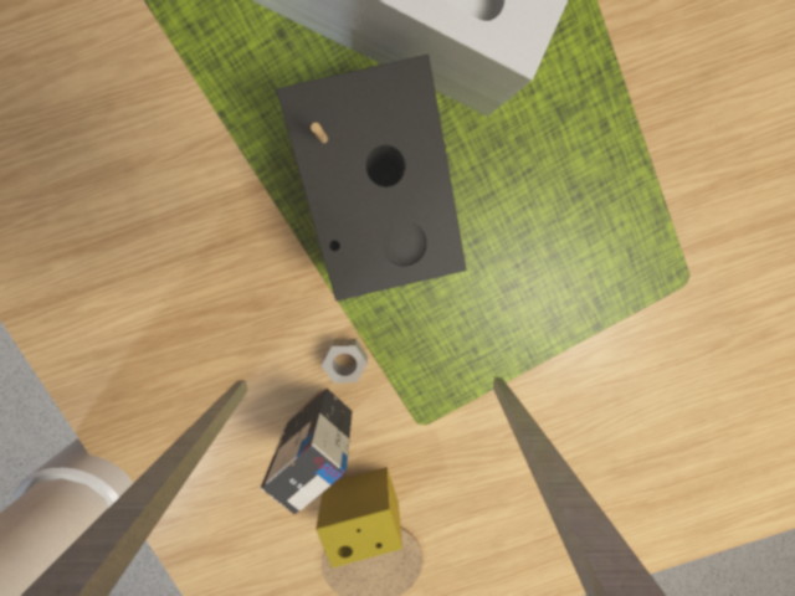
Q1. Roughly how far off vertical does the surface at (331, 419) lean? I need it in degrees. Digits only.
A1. 0

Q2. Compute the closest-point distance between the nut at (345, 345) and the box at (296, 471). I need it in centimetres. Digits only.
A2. 1.5

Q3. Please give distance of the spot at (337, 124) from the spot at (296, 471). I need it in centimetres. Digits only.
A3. 21.8

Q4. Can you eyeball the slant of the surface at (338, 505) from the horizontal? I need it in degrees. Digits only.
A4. 90

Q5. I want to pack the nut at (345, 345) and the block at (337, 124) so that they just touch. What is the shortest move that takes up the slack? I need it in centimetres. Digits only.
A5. 5.1

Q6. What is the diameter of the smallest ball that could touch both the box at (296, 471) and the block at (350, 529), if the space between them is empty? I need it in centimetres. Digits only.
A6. 4.3

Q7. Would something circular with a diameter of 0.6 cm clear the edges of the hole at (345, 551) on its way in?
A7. yep

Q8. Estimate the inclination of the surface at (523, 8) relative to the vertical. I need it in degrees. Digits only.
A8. 90

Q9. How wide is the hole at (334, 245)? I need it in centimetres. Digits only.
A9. 0.7

